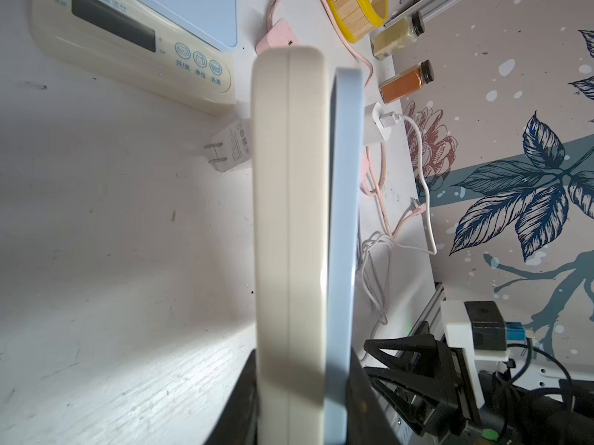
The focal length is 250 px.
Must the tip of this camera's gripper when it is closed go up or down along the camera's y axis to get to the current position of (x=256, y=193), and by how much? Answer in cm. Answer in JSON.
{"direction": "up", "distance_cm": 5.5}

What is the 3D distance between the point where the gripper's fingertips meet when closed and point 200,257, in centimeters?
13.9

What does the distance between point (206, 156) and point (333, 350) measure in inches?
7.98

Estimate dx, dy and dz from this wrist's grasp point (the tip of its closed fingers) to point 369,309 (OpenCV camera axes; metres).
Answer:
(0.120, 0.084, 0.320)

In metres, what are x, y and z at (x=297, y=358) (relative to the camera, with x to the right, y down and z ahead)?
(0.000, 0.033, 0.065)

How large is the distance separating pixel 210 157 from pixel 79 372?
6.60 inches

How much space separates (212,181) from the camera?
227mm

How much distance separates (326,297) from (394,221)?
527 mm

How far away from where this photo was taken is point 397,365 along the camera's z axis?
312mm

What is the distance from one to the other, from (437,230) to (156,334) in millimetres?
783

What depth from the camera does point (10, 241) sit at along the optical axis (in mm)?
132

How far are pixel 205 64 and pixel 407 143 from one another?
624 millimetres

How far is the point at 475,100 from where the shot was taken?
65.5 centimetres

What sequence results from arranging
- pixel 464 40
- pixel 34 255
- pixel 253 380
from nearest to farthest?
pixel 253 380 < pixel 34 255 < pixel 464 40

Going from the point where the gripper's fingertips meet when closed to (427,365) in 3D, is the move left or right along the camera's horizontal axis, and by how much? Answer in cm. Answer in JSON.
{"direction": "right", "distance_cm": 15.2}

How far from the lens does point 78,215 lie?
0.154 m

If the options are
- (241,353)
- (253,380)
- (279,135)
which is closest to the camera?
(279,135)

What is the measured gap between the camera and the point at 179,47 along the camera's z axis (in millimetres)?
198

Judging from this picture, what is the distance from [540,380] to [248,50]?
23.54 inches

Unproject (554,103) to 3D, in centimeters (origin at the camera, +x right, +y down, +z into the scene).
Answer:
(58.2, -25.3, 56.6)

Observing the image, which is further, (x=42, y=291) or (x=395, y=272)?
(x=395, y=272)

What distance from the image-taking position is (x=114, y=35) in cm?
16.4

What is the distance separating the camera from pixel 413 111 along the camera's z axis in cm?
75.3

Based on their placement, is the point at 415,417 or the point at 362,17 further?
the point at 362,17

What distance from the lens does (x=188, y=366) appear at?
0.626 ft

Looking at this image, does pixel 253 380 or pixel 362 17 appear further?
pixel 362 17

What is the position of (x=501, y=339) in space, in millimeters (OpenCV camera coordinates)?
(176, 94, 219)
